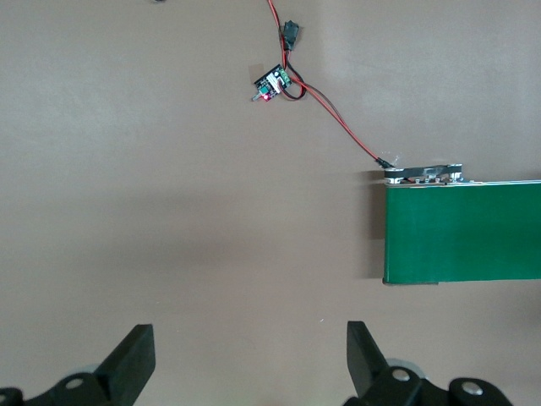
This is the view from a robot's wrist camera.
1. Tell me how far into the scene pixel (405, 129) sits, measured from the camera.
Roughly 0.520 m
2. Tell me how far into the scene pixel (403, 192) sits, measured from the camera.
Roughly 0.473 m
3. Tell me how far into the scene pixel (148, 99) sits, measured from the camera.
Roughly 0.527 m
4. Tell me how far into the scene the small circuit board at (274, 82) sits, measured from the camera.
Roughly 0.503 m
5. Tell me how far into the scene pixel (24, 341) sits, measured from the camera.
Roughly 0.633 m
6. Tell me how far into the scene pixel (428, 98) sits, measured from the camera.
Roughly 0.508 m
